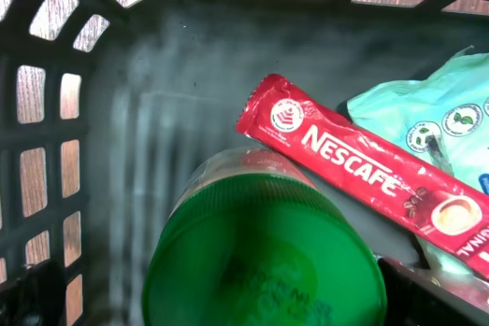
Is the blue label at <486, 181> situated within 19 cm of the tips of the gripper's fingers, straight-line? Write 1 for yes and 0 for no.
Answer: 1
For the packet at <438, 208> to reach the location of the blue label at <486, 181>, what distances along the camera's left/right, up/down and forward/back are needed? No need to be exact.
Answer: 2 cm right, 1 cm up, 0 cm back.
